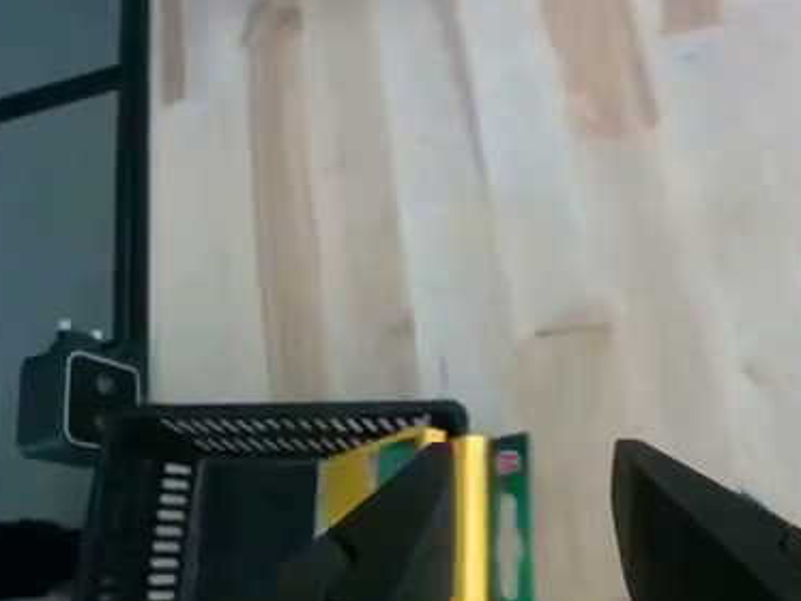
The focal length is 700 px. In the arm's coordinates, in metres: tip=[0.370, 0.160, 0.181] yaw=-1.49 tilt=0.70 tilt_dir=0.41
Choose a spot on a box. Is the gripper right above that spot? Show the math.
Box: pixel (488, 546)
Going straight down, the gripper lands at: (634, 544)
Error right in the image ≈ -0.040 m
Error up in the image ≈ -0.004 m
Image right, in the arm's axes = (cos(yaw), sin(yaw)) = (cos(-1.49), sin(-1.49)) = (0.081, -0.997)
Image up, in the arm's axes = (-sin(yaw), cos(yaw)) = (0.997, 0.081)
Move = error right · image right + error up · image up = -0.040 · (0.081, -0.997) + (-0.004) · (0.997, 0.081) = (-0.007, 0.040) m
Goal = tip + move = (0.370, 0.160) + (-0.007, 0.040) = (0.363, 0.200) m
Distance to move = √((-0.007)² + 0.040²) = 0.041 m
Lined up (within 0.02 m)? 0.041 ≥ 0.02, so no
